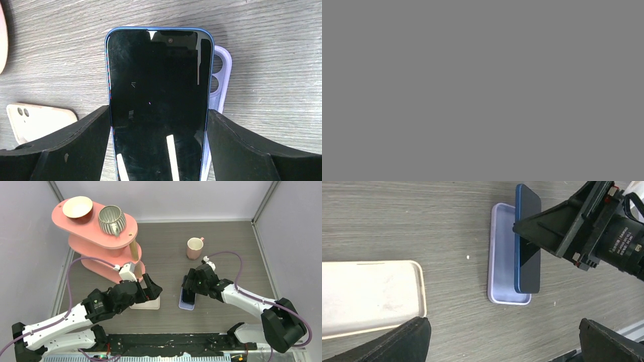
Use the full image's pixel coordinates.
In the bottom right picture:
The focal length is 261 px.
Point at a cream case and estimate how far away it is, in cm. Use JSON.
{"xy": [357, 297], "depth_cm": 27.8}
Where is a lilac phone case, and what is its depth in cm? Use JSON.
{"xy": [501, 254], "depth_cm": 39.7}
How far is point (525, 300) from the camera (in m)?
0.422
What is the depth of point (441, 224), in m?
0.340
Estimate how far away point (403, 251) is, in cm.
30.9
